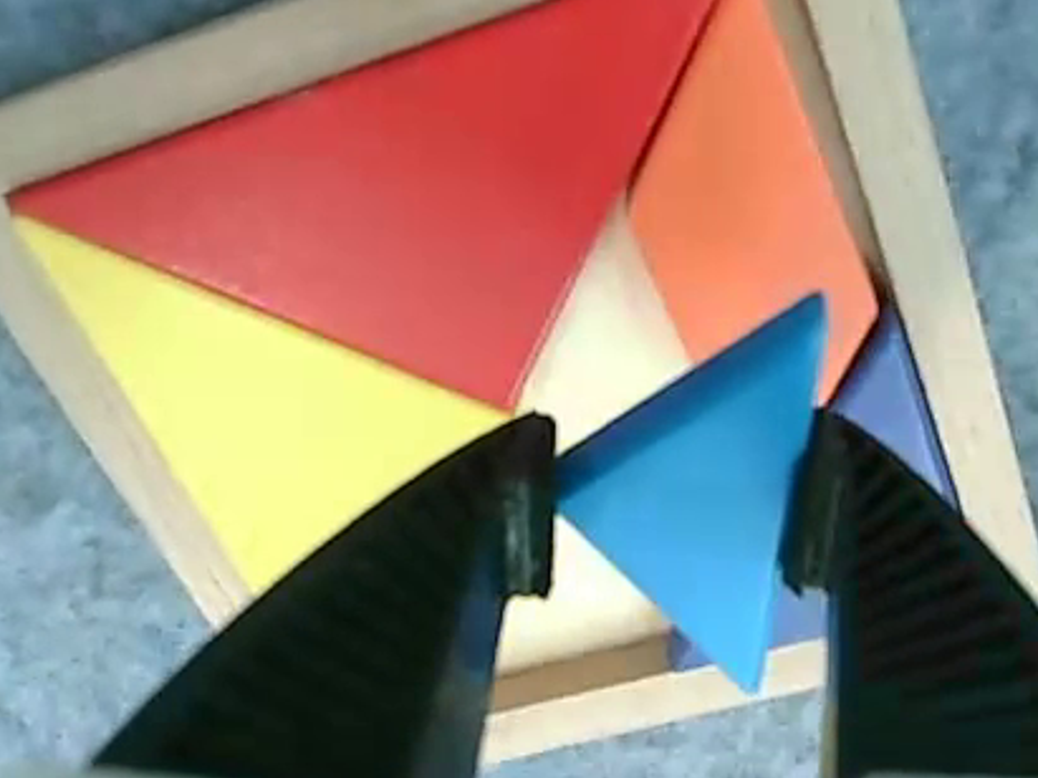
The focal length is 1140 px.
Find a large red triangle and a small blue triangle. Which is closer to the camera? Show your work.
Large red triangle: at (410, 205), depth: about 14.1 cm
Small blue triangle: at (675, 491), depth: about 11.5 cm
Comparison: 11.5 < 14.1
Closer: small blue triangle
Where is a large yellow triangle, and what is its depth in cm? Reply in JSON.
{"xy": [289, 433], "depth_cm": 15.6}
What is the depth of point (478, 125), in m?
0.136
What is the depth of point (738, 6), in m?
0.130
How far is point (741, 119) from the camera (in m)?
0.136
